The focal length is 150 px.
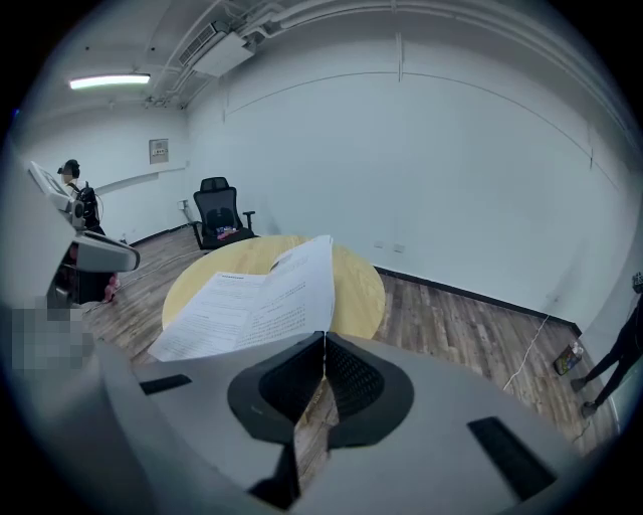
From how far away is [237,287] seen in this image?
323 millimetres

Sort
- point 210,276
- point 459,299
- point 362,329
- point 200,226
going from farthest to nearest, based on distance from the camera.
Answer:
point 200,226
point 459,299
point 210,276
point 362,329

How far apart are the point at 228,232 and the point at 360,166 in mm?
1512

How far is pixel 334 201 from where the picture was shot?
1632 millimetres

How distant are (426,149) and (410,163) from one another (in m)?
0.203

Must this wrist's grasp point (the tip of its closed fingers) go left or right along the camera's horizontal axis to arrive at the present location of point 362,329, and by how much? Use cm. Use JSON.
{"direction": "right", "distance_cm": 8.0}

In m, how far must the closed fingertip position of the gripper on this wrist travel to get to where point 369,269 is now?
0.380

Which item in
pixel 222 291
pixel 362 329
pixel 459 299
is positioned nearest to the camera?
pixel 362 329

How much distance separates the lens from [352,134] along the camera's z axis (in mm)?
1239

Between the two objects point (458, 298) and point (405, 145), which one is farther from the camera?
point (458, 298)

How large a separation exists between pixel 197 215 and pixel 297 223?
307.1 cm

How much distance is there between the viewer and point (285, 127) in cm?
145.7

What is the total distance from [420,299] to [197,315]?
1.699 metres

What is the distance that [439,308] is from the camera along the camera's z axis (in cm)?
124.8

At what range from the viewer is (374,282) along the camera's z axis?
1.300ft

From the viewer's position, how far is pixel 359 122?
115.8cm

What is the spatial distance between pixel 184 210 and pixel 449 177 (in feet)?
16.733

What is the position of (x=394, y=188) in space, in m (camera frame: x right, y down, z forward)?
(0.690, -0.698, 1.307)

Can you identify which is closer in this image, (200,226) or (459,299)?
(459,299)

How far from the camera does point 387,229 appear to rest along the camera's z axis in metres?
1.510

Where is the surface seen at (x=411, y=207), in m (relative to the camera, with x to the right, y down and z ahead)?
(0.861, -0.516, 1.310)

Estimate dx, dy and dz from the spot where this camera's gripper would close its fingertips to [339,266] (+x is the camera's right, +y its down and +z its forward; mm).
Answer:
(57, -37, 355)

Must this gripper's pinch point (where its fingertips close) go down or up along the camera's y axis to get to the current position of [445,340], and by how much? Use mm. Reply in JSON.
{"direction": "down", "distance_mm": 588}

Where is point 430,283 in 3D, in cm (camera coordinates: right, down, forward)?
(122.6, 25.5, 150.9)

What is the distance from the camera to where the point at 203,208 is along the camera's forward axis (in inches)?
56.59

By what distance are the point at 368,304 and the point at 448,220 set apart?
1.488 meters

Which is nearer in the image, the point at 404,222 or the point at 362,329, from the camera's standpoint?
the point at 362,329
